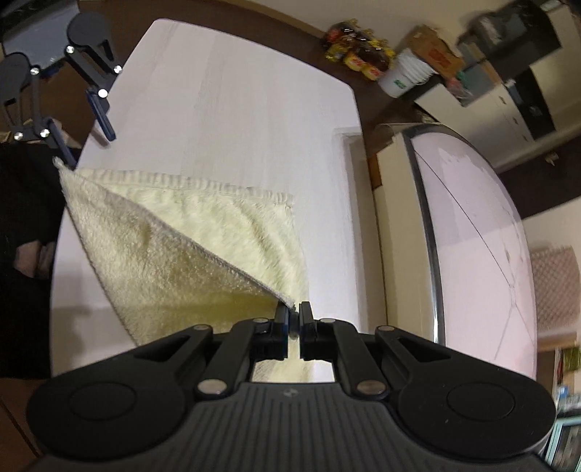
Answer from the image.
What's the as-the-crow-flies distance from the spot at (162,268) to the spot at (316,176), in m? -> 0.23 m
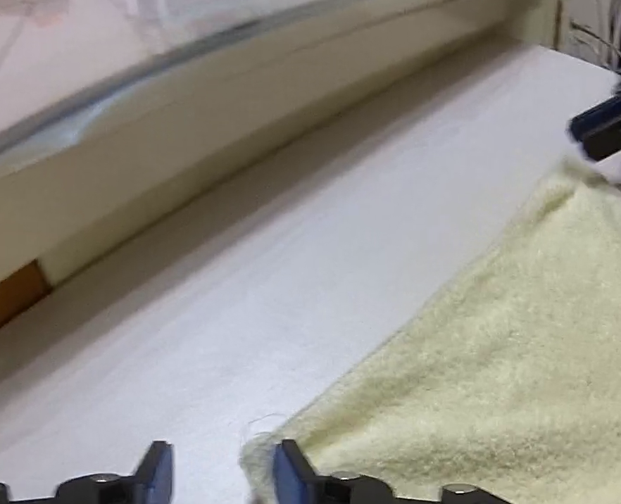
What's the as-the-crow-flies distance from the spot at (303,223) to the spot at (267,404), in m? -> 0.12 m
